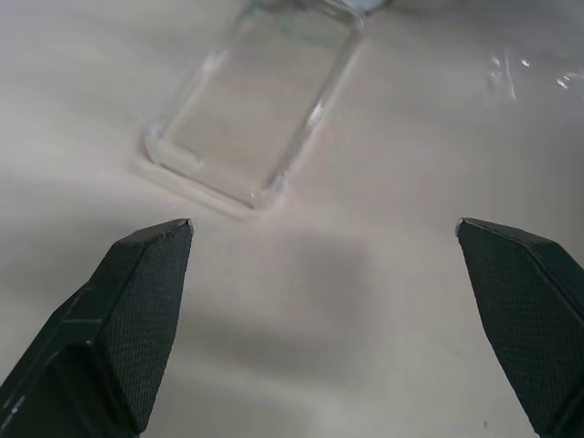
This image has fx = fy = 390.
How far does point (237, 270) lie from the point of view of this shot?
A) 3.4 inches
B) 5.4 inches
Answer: B)
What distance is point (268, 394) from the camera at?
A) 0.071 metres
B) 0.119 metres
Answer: B)
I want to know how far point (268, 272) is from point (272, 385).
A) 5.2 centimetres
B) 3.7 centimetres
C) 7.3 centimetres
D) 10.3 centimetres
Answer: B)
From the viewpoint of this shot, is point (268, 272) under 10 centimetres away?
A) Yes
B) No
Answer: B)
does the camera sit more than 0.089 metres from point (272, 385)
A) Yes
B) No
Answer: A)
